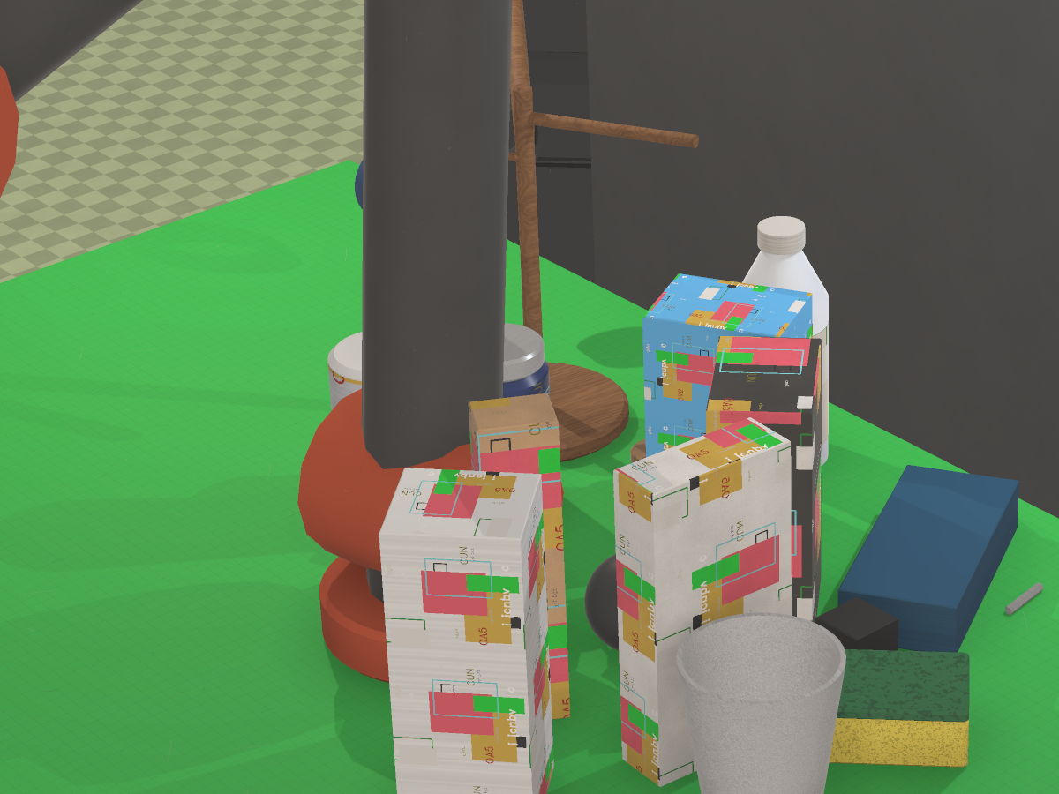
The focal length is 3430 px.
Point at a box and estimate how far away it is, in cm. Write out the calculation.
Pixel: (935, 554)
Opposite edges: (874, 524), (991, 580)
Size in the image = sqrt((991 - 874)^2 + (580 - 524)^2) = 130 px
Real size: about 7.8 cm
Depth = focal length * real size / size in the image = 3430 * 7.8 / 130 = 205.8 cm
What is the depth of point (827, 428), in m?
2.233
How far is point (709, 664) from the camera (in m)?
1.888
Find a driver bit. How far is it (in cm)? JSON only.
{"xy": [1024, 598], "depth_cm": 207.3}
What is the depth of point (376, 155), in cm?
192.4
